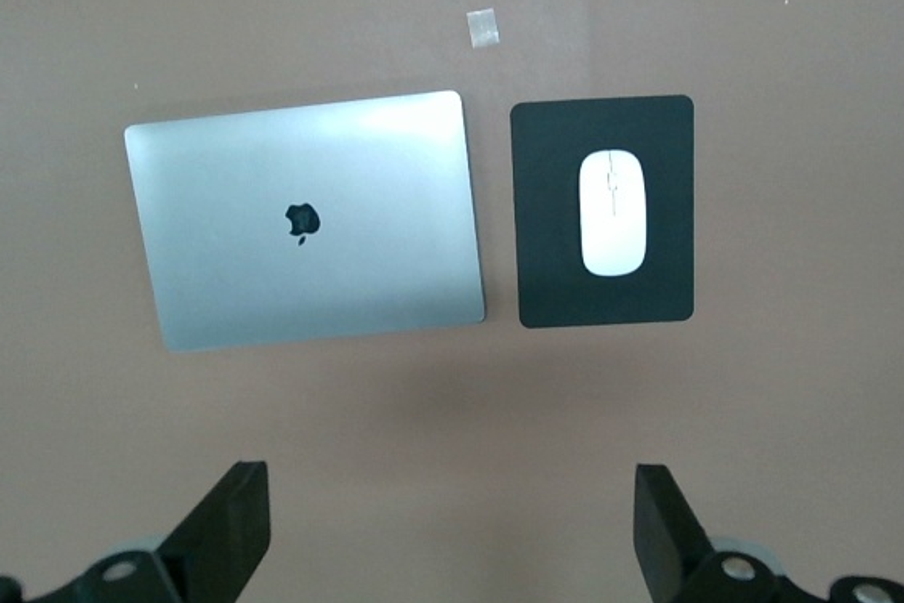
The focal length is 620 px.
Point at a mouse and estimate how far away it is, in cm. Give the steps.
Location: (613, 198)
Edges: (610, 149), (615, 276)
Apparent span = √((615 - 610)² + (276 - 149)²) = 127 px
Physical span ≈ 11.6 cm
Distance from the camera = focal length · physical span / apparent span = 620 · 11.6 / 127 = 56.6 cm
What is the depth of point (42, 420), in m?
0.604
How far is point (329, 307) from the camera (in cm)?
57.2
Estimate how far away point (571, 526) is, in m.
0.617
